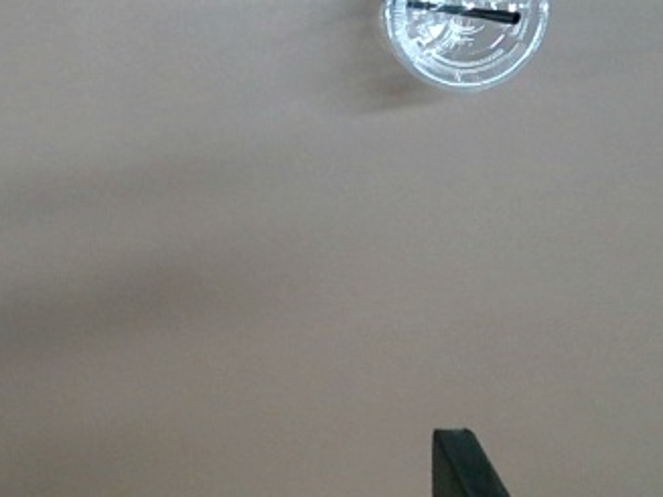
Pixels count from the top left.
[request] For pixel (639,433) and pixel (313,53), how much farther from the camera is the first?
A) 0.067 m
B) 0.040 m
C) 0.113 m
[reply] C
